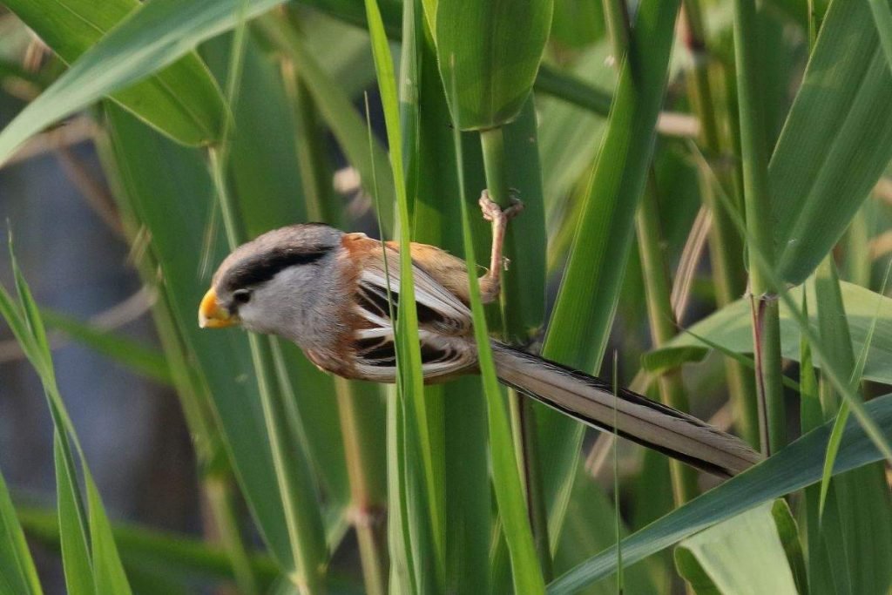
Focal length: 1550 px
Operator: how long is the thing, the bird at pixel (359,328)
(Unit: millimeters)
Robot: 165 millimeters.
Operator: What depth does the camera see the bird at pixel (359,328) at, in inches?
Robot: 18.0 inches.
